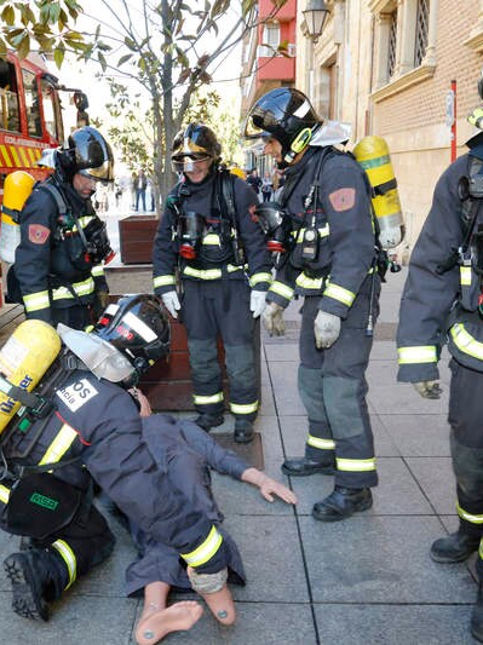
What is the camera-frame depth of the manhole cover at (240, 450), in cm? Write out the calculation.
Edge pixels: (210, 434), (261, 434)
Physical size across the view ≈ 30.1 cm
Size in the image = 261 - 210 = 51 px
Focal length ≈ 680 px
Distance = focal length * physical size / size in the image = 680 * 30.1 / 51 = 401.3 cm
